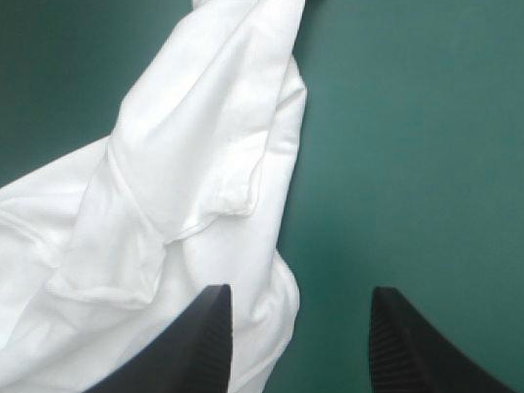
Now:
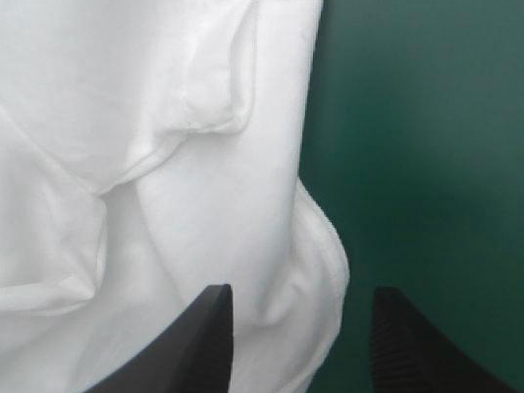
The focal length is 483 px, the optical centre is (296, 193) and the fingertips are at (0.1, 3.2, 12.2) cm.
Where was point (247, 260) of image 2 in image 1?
[244, 284]
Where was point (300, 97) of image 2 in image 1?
[282, 201]
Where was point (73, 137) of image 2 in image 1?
[162, 209]
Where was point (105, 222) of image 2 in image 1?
[163, 261]
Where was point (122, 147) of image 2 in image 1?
[182, 219]
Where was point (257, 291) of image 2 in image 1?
[248, 302]
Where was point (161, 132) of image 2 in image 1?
[205, 213]
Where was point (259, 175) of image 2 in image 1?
[256, 238]
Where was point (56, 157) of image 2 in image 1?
[150, 219]
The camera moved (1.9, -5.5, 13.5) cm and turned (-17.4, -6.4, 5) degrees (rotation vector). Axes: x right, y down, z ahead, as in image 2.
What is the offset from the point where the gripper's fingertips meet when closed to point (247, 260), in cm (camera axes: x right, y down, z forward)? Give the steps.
Same point in image 1: (244, 284)
Lens distortion: small
Corrected for the turn = (244, 284) rotated by (17.4, 6.4, -5) degrees = (300, 138)
Disparity in y = 138 - 260 = -122 px
Pixels from centre = 138 - 193 = -55 px
Depth = (focal length * move down - pixels from centre * move ahead) / disparity = (483 * (-5.5) - (-55) * 13.5) / (-122) = (-2656.5 - (-742.5)) / (-122) = -1914 / (-122) = 15.7 cm
Right of the camera = (x - centre x) * depth / focal length = (247 - 296) * 15.7 / 483 = -1.6 cm
Down from the camera = (y - centre y) * depth / focal length = (260 - 193) * 15.7 / 483 = 2.2 cm
From the fingertips = (right, down, depth) - fingertips = (-1.6, 2.2, 15.7) - (0.1, 3.2, 12.2) = (-1.7, -1.0, 3.5) cm
Between the fingers? no
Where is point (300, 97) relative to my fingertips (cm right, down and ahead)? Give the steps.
Same point in image 1: (282, 201)
Lens distortion: small
Corrected for the turn = (282, 201) rotated by (17.4, 6.4, -5) degrees = (331, 49)
Disparity in y = 49 - 97 = -48 px
Pixels from centre = 49 - 193 = -144 px
Depth = (focal length * move down - pixels from centre * move ahead) / disparity = (483 * (-5.5) - (-144) * 13.5) / (-48) = (-2656.5 - (-1944)) / (-48) = -712.5 / (-48) = 14.8 cm
Right of the camera = (x - centre x) * depth / focal length = (300 - 296) * 14.8 / 483 = 0.1 cm
Down from the camera = (y - centre y) * depth / focal length = (97 - 193) * 14.8 / 483 = -2.9 cm
From the fingertips = (right, down, depth) - fingertips = (0.1, -2.9, 14.8) - (0.1, 3.2, 12.2) = (0.0, -6.1, 2.6) cm
Between the fingers? no
